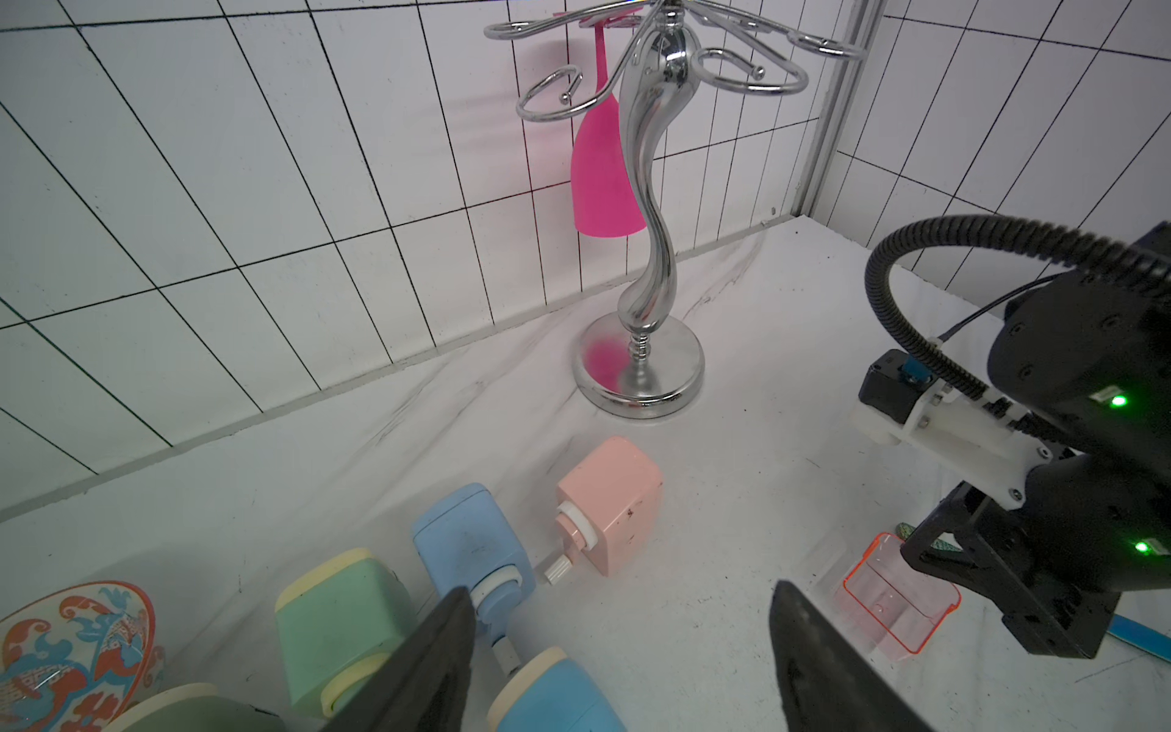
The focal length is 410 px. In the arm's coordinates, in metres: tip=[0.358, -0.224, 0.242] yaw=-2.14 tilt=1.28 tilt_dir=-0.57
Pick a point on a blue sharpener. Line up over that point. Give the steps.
Blue sharpener: at (468, 538)
Where the gripper would land: below the image
Gap right in the image ≈ -0.083 m
Gap up in the image ≈ 0.081 m
Image right, in the arm's axes = (cos(yaw), sin(yaw)) = (cos(-2.14), sin(-2.14)) = (-0.539, -0.842)
Image up, in the arm's axes = (-sin(yaw), cos(yaw)) = (0.842, -0.539)
Move = gap right * image right + gap up * image up = -0.083 * (-0.539, -0.842) + 0.081 * (0.842, -0.539) = (0.113, 0.026) m
Target = tip + move = (0.358, -0.224) + (0.113, 0.026) = (0.471, -0.198) m
Length of the move = sqrt(0.113^2 + 0.026^2) = 0.116 m
Already lined up (within 0.02 m)? 0.116 >= 0.02, so no
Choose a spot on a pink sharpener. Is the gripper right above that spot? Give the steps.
Pink sharpener: at (617, 501)
Where the gripper would land: below the image
Gap right in the image ≈ 0.010 m
Gap up in the image ≈ 0.105 m
Image right, in the arm's axes = (cos(yaw), sin(yaw)) = (cos(-2.14), sin(-2.14)) = (-0.539, -0.842)
Image up, in the arm's axes = (-sin(yaw), cos(yaw)) = (0.842, -0.539)
Move = gap right * image right + gap up * image up = 0.010 * (-0.539, -0.842) + 0.105 * (0.842, -0.539) = (0.083, -0.065) m
Target = tip + move = (0.358, -0.224) + (0.083, -0.065) = (0.441, -0.289) m
Length of the move = sqrt(0.083^2 + (-0.065)^2) = 0.105 m
Lined up (within 0.02 m)? 0.105 >= 0.02, so no
